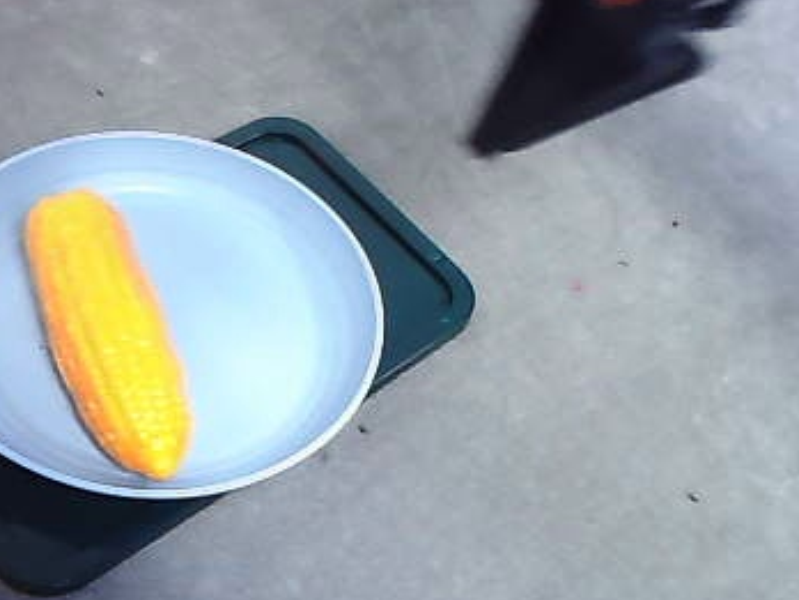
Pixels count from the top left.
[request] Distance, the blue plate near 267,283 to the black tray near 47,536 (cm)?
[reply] ~16.9cm
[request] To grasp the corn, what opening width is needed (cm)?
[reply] ~4.9cm
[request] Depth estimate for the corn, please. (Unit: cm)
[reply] ~44.7cm
